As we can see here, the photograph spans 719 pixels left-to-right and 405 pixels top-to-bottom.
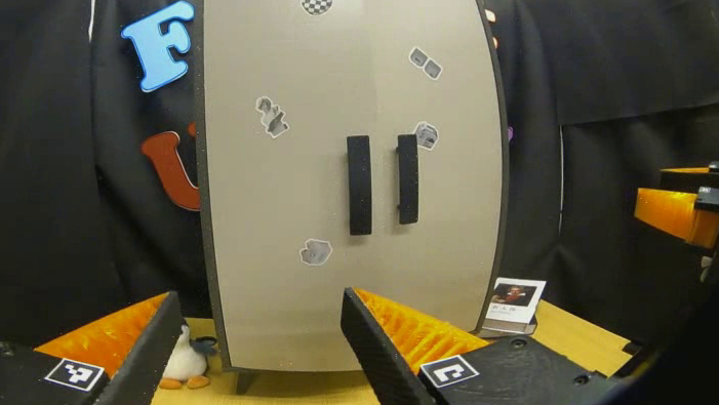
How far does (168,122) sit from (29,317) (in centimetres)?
82.5

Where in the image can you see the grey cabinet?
(349, 136)

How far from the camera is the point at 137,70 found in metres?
0.81

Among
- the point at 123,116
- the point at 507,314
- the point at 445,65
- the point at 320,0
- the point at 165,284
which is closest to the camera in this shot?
the point at 320,0

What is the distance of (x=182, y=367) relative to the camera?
608 millimetres

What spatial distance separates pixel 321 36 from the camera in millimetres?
402

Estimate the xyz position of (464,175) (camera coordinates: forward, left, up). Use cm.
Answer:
(50.3, -16.6, 4.1)

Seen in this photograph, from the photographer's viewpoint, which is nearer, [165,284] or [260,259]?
[260,259]

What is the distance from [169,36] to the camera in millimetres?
810

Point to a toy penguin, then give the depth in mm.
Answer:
(187,361), 617 mm

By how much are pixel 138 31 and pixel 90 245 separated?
829mm

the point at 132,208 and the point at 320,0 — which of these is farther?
the point at 132,208

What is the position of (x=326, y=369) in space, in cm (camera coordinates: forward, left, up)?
(54.4, 3.5, -35.4)

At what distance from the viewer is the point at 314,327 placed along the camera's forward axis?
51.2 centimetres

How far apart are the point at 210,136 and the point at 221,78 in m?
0.10

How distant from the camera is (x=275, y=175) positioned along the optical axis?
43.8cm

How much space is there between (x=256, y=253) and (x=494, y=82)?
48.3 cm

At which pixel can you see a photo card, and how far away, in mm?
(512, 293), 783 mm

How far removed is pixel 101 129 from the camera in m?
0.79

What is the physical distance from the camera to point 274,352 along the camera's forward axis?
0.51 meters
